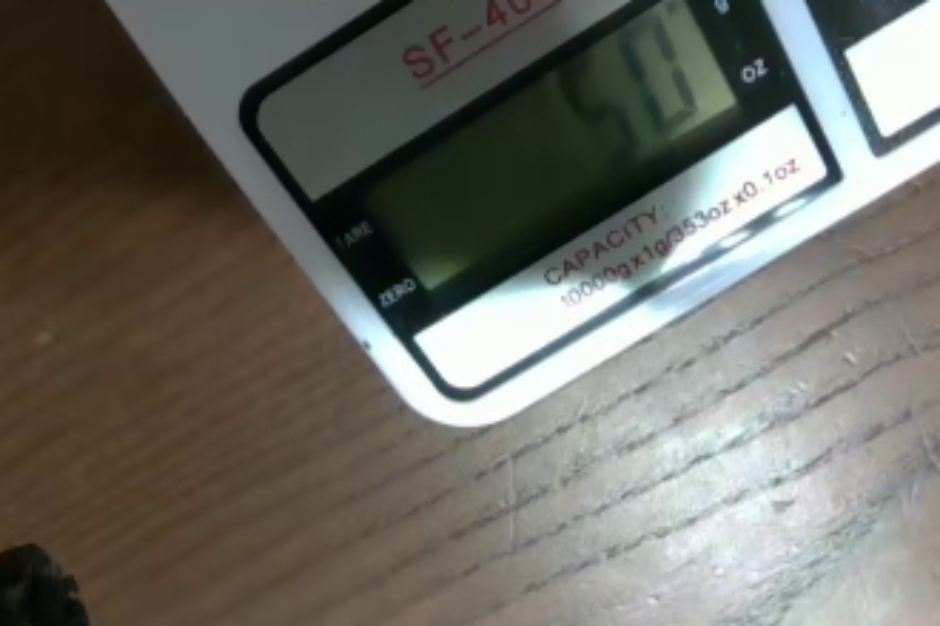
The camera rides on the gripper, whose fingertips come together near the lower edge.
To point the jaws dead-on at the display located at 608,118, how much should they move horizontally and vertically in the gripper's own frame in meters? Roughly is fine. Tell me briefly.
0.01 metres to the right and 0.04 metres up.
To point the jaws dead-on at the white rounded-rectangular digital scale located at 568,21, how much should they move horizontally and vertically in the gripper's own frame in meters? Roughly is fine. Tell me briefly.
0.01 metres to the right and 0.05 metres up.
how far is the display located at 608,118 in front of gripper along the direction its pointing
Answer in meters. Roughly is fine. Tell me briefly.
0.06 metres more.
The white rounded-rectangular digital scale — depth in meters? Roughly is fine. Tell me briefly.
Roughly 0.12 metres.
